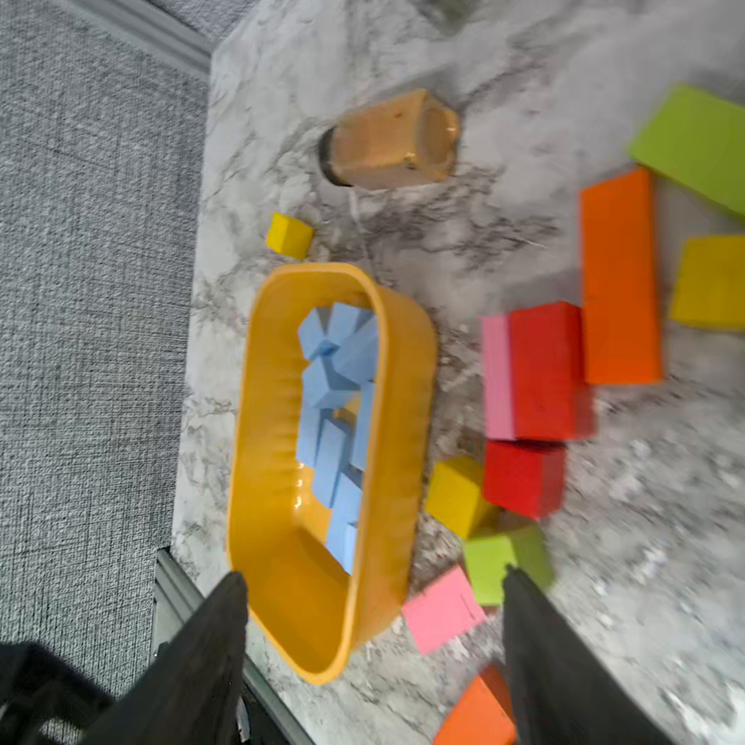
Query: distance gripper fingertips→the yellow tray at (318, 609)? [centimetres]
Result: It's 25.6cm.
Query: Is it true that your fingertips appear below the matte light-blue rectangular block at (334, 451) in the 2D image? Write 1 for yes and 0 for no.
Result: 1.
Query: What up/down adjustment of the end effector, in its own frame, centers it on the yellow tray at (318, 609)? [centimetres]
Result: Move the gripper 20.9cm down.
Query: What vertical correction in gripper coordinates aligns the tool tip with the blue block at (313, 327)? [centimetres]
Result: Move the gripper 3.9cm down.
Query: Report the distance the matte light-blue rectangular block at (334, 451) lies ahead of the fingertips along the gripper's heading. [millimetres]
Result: 202mm in the pointing direction.
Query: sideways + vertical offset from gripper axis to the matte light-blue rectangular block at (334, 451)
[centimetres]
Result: Move 3.4cm left and 11.9cm down.
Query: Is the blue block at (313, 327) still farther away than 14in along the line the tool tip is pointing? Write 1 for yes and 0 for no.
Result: 0
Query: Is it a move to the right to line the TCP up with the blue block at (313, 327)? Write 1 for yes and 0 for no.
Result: 0
